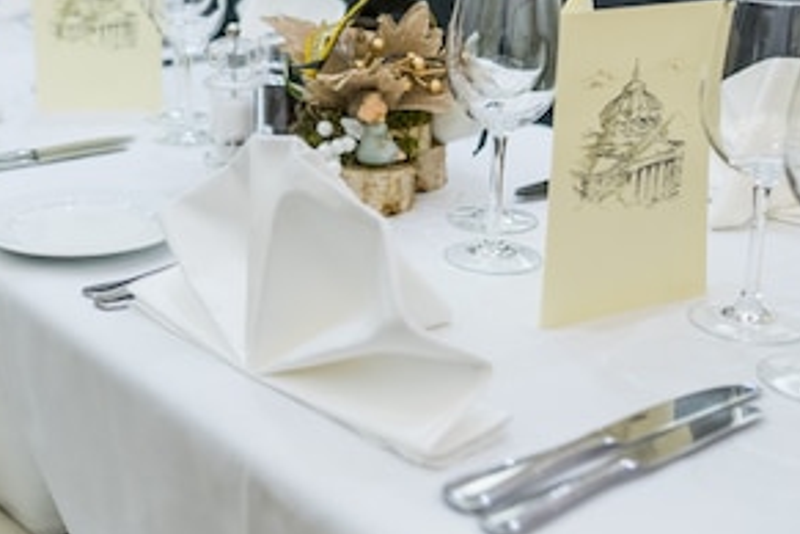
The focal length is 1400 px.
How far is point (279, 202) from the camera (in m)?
0.839
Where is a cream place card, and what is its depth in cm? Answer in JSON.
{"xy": [628, 161], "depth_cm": 92.4}
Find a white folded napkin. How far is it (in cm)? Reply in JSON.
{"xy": [317, 301], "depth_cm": 84.6}
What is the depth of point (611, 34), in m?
0.894
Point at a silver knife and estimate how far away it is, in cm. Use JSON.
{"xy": [586, 447], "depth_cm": 74.7}
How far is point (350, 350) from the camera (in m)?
0.808
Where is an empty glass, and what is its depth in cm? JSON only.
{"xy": [757, 127], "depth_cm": 85.8}
